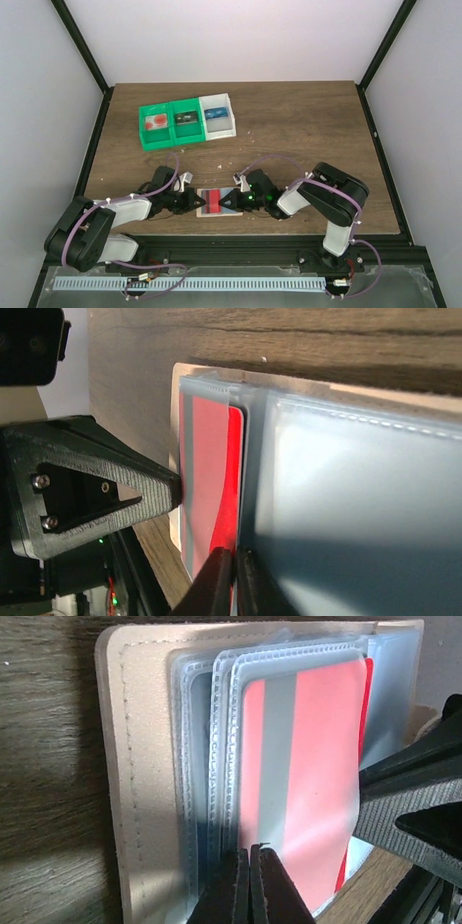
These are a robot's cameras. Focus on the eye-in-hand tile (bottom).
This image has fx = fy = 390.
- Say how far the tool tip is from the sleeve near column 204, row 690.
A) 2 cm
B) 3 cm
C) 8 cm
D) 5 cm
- D)
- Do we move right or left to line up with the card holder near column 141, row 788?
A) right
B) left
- B)
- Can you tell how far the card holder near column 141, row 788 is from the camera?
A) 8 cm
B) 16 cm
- A)
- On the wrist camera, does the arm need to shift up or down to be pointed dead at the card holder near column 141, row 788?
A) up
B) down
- A)
